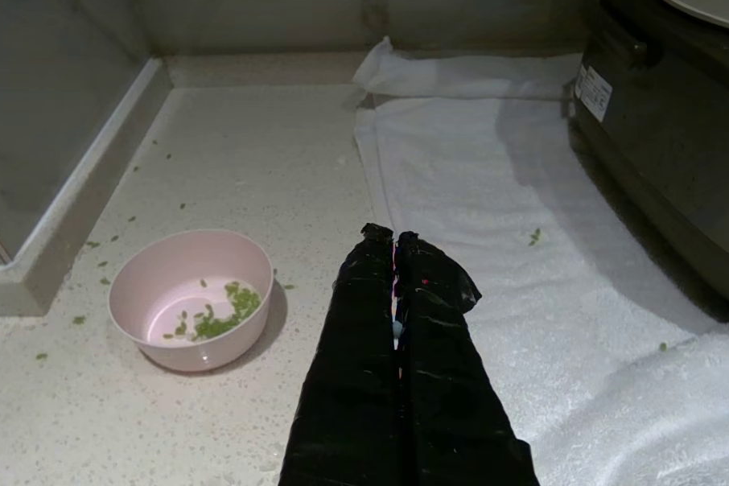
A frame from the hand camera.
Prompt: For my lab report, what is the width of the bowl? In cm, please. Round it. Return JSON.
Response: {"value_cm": 12}

